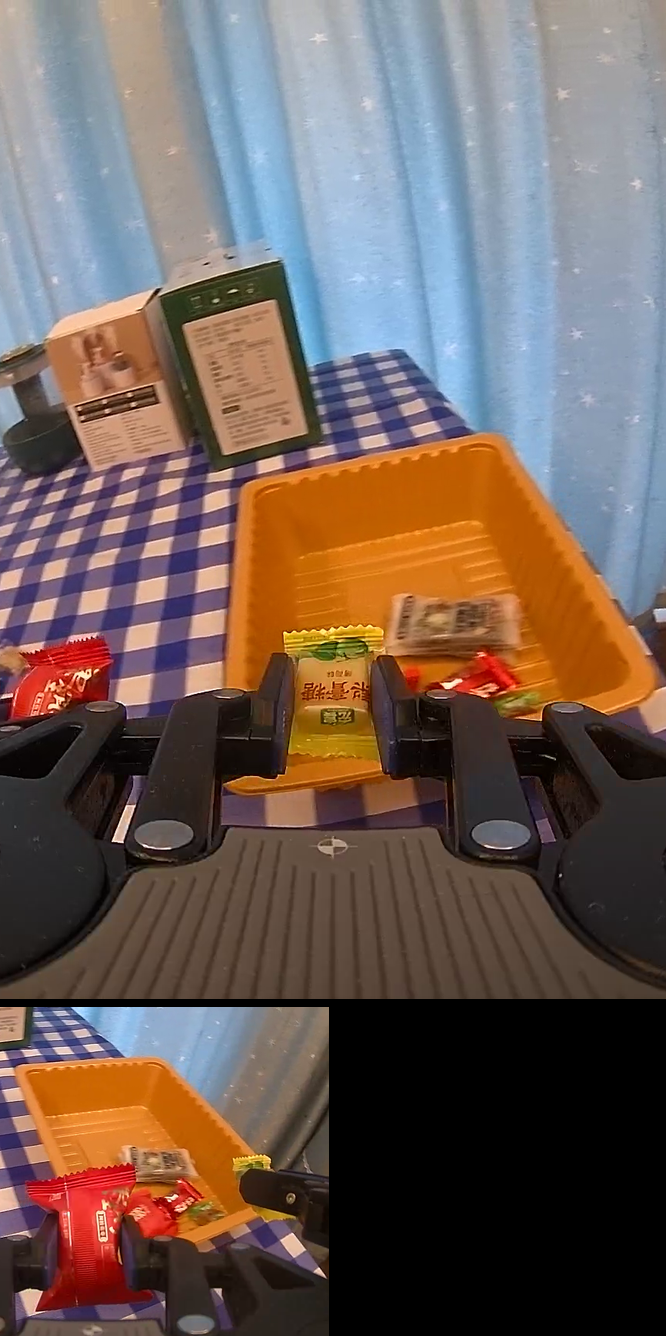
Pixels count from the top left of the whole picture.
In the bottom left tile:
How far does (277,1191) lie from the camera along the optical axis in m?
0.169

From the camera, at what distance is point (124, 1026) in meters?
0.904

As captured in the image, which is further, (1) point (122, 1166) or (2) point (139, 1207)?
(2) point (139, 1207)

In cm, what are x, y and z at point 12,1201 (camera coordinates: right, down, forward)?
(-14.8, 3.2, 32.8)

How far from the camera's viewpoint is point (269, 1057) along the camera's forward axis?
1165 millimetres

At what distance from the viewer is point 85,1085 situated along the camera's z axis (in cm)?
43.6

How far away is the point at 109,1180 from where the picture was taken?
0.154 meters

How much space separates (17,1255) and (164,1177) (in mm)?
307

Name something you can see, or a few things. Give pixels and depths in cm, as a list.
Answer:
- red snack packet (90, 1240): 13.7 cm

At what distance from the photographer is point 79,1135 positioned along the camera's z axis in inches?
16.69

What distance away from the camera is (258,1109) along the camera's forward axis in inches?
50.85

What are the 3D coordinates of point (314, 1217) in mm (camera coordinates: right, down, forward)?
(55, 17, 120)

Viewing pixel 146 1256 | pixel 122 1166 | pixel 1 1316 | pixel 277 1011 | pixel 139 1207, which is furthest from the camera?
pixel 277 1011

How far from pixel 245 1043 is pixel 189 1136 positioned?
0.821 m

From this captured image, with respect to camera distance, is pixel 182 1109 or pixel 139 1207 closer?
pixel 139 1207

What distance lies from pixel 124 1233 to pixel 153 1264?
3.0cm

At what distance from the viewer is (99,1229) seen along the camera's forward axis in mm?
139

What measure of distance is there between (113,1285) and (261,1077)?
1205 mm
